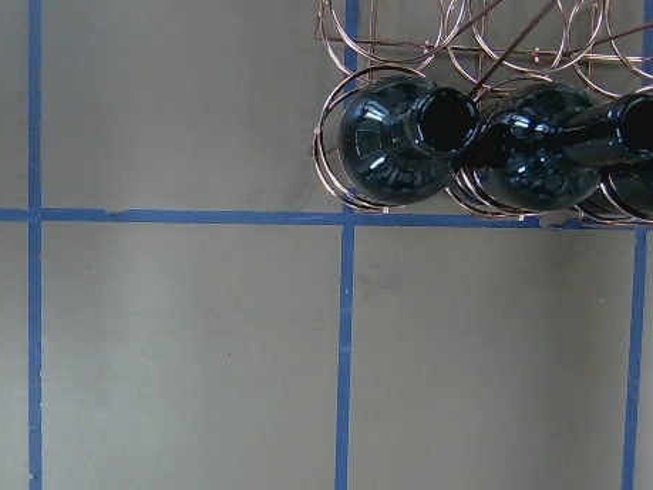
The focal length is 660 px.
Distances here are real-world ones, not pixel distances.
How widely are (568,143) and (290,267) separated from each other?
0.255 m

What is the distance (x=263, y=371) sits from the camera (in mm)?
523

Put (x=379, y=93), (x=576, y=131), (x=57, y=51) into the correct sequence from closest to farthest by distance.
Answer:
(x=576, y=131) → (x=379, y=93) → (x=57, y=51)

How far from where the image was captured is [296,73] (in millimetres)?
517

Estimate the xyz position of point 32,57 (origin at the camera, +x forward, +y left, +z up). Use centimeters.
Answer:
(50.6, 22.6, 14.3)

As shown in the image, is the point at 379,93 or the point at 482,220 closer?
the point at 379,93

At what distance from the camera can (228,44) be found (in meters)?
0.513

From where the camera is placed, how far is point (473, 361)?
531mm

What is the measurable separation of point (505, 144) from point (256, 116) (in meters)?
0.219

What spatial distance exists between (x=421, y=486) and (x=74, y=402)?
0.288 meters

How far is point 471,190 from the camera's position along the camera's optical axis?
425 mm

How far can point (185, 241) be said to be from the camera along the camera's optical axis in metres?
0.517

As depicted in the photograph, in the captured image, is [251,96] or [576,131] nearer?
[576,131]

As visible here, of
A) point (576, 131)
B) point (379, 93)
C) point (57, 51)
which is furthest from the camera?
point (57, 51)

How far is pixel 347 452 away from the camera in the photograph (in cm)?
52.9

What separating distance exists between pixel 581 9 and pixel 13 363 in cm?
52.8

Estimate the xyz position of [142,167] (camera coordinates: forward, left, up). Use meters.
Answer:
(0.513, 0.143, 0.060)

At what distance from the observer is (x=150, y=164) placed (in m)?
0.513

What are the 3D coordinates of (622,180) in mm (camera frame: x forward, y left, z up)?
(402, -180, 39)

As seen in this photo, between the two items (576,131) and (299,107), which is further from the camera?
(299,107)

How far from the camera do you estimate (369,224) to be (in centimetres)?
52.3

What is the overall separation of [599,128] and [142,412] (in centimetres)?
39.6

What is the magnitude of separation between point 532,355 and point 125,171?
35.6 centimetres
